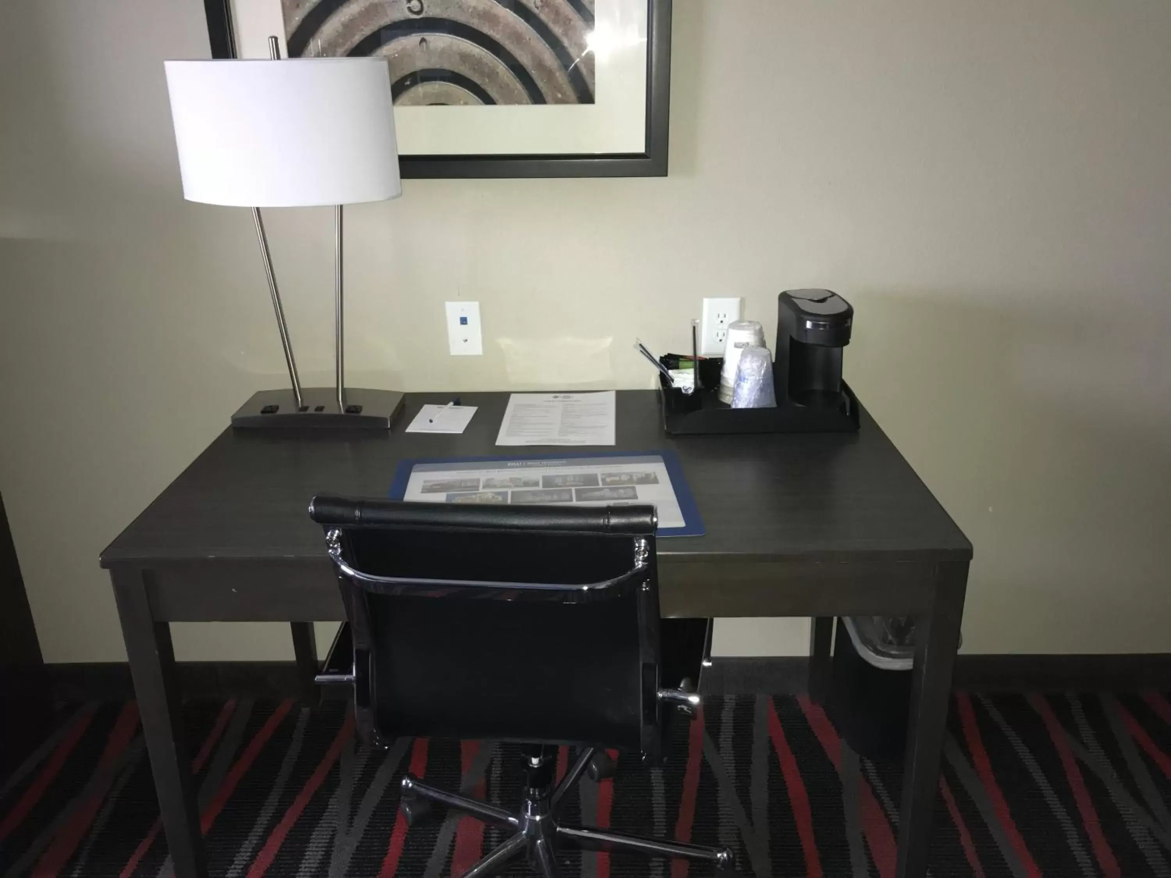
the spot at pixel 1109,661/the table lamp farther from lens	The spot at pixel 1109,661
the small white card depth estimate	8.7 ft
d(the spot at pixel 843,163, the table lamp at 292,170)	3.5 ft
